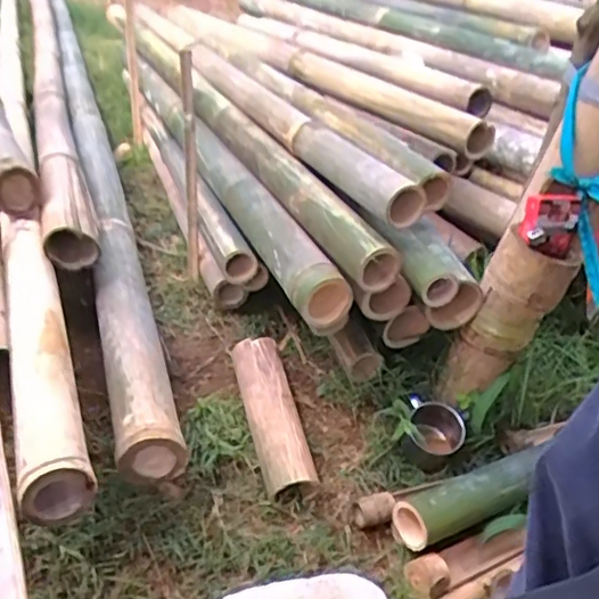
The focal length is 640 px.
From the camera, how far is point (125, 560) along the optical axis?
0.734 meters

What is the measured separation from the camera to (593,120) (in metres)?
0.702

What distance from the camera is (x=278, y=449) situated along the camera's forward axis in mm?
802

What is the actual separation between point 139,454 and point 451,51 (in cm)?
123.8

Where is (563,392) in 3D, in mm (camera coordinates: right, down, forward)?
(444, 156, 1075)

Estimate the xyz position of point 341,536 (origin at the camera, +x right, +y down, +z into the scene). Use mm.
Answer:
(52, 300, 805)

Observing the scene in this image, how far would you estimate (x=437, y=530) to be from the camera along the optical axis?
2.557 feet

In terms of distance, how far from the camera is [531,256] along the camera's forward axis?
705 millimetres

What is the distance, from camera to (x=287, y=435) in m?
0.798

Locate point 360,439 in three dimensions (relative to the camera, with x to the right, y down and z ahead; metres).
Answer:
(0.087, 0.200, 0.914)

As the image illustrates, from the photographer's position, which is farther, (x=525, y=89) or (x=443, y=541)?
(x=525, y=89)

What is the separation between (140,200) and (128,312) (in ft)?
1.907

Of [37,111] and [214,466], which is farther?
[37,111]

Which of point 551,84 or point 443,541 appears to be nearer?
point 443,541

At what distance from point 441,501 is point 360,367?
0.230 m

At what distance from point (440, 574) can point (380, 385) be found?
27.1 cm

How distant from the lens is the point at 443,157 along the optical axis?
4.001 ft

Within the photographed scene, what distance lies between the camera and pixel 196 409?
0.874 metres

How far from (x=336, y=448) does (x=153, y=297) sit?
1.334 feet

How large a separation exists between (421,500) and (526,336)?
27.0 cm

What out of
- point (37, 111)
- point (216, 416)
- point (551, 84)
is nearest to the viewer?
point (216, 416)

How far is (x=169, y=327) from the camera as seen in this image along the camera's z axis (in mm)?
1011

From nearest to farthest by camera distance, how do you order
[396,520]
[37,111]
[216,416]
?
[396,520] < [216,416] < [37,111]
